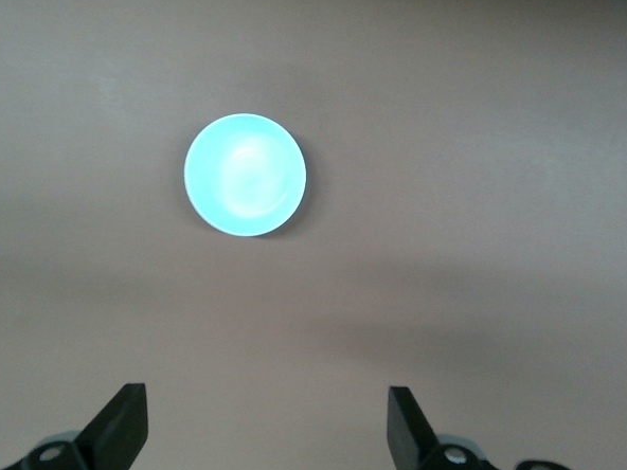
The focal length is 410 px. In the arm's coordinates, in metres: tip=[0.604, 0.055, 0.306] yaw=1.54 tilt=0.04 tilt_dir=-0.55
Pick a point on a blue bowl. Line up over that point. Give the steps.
Blue bowl: at (245, 164)
Where the gripper would land: (291, 259)
Gap right in the image ≈ -0.047 m
Gap up in the image ≈ 0.105 m
Image right, in the arm's axes = (cos(yaw), sin(yaw)) = (cos(1.54), sin(1.54)) = (0.031, 1.000)
Image up, in the arm's axes = (-sin(yaw), cos(yaw)) = (-1.000, 0.031)
Move = gap right × image right + gap up × image up = -0.047 × (0.031, 1.000) + 0.105 × (-1.000, 0.031) = (-0.106, -0.044) m
Goal = tip + move = (0.604, 0.055) + (-0.106, -0.044) = (0.498, 0.011) m
Length of the move = √((-0.106)² + (-0.044)²) = 0.115 m
Lined up before moving (within 0.02 m)? 0.115 ≥ 0.02, so no
